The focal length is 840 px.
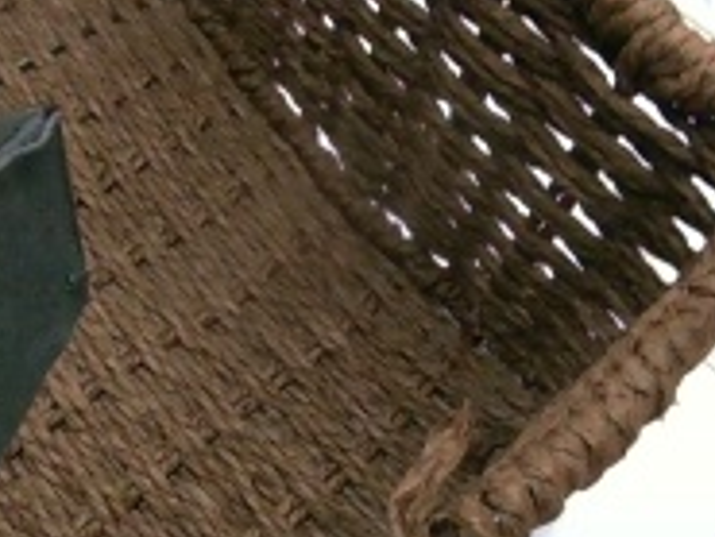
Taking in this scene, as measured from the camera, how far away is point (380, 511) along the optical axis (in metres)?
0.205

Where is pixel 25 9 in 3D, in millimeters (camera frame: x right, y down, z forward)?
(-106, -83, 265)

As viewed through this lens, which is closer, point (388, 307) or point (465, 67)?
point (465, 67)

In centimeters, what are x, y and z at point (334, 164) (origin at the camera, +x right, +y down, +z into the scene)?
(-0.7, -3.0, 24.2)

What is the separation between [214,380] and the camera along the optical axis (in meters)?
0.215

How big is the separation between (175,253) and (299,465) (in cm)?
6.7

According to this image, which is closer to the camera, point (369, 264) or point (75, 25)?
point (369, 264)

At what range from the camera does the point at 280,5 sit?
0.739 ft

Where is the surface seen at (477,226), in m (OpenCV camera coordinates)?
(0.029, -0.010, 0.204)

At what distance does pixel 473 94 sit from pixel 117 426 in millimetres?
116

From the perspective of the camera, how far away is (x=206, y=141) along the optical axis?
24.9 cm

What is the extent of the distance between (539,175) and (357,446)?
0.082m

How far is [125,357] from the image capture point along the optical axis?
0.705ft

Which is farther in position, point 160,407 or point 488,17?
point 160,407

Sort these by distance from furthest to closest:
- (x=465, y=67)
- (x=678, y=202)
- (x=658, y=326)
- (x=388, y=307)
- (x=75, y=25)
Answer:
1. (x=75, y=25)
2. (x=388, y=307)
3. (x=465, y=67)
4. (x=678, y=202)
5. (x=658, y=326)

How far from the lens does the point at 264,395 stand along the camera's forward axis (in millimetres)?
214

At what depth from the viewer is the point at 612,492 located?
217 millimetres

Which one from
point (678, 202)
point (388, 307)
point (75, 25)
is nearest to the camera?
point (678, 202)

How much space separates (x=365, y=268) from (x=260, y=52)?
0.073 m

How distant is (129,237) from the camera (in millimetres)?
231

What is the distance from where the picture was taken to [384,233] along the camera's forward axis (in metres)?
0.236

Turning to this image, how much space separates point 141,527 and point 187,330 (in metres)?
0.050
